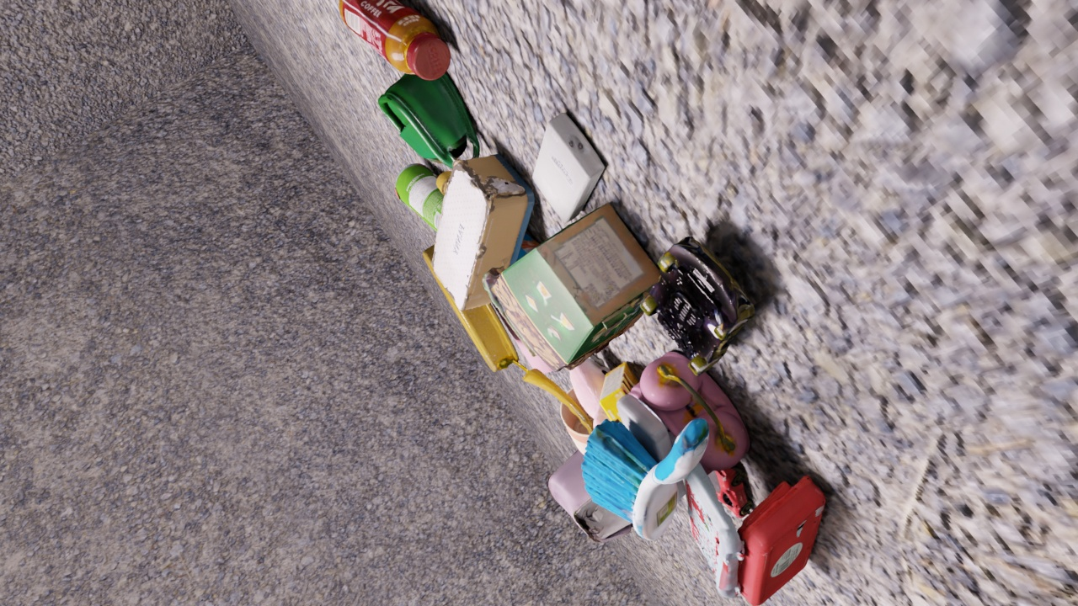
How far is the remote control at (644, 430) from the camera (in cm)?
70.8
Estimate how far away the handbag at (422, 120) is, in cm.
88.4
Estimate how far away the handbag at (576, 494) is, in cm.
118.5
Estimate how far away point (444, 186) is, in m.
0.929
